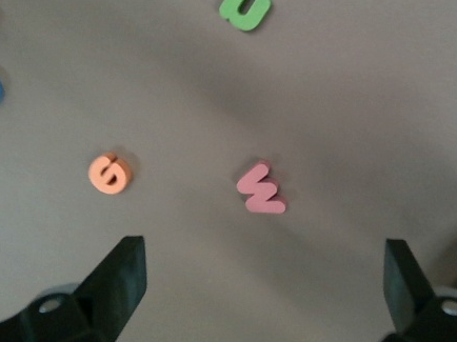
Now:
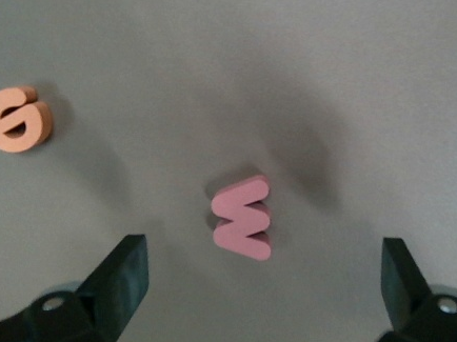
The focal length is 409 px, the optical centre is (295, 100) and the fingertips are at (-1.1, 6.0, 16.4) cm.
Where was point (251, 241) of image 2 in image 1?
[270, 203]
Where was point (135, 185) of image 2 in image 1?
[190, 190]
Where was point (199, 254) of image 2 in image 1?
[242, 219]
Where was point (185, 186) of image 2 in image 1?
[219, 181]
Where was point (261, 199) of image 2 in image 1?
[266, 175]
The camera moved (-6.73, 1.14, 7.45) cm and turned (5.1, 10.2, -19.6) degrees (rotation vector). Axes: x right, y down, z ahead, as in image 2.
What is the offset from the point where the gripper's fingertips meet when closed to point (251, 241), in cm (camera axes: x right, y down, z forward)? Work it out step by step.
In image 1: (270, 203)
Lens distortion: small
With the camera's turn undone = (270, 203) rotated by (-5.1, -10.2, 19.6) degrees = (153, 218)
Disparity in x = 153 - 251 = -98 px
Pixels from centre = 153 - 295 = -142 px
Depth = (focal length * move right - pixels from centre * move ahead) / disparity = (409 * (-6.73) - (-142) * 7.45) / (-98) = (-2752.57 - (-1057.9)) / (-98) = -1694.67 / (-98) = 17.3 cm
Right of the camera = (x - centre x) * depth / focal length = (251 - 295) * 17.3 / 409 = -1.9 cm
Down from the camera = (y - centre y) * depth / focal length = (241 - 100) * 17.3 / 409 = 6.0 cm
From the fingertips = (right, down, depth) - fingertips = (-1.9, 6.0, 17.3) - (-1.1, 6.0, 16.4) = (-0.8, 0.0, 0.9) cm
Between the fingers? maybe
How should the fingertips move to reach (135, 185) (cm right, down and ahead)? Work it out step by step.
In image 1: (190, 190)
Lens distortion: small
With the camera's turn undone = (190, 190) rotated by (-5.1, -10.2, 19.6) degrees = (72, 179)
Disparity in x = 72 - 135 = -63 px
Pixels from centre = 72 - 295 = -223 px
Depth = (focal length * move right - pixels from centre * move ahead) / disparity = (409 * (-6.73) - (-223) * 7.45) / (-63) = (-2752.57 - (-1661.35)) / (-63) = -1091.22 / (-63) = 17.3 cm
Right of the camera = (x - centre x) * depth / focal length = (135 - 295) * 17.3 / 409 = -6.8 cm
Down from the camera = (y - centre y) * depth / focal length = (185 - 100) * 17.3 / 409 = 3.6 cm
From the fingertips = (right, down, depth) - fingertips = (-6.8, 3.6, 17.3) - (-1.1, 6.0, 16.4) = (-5.7, -2.4, 0.9) cm
Between the fingers? no
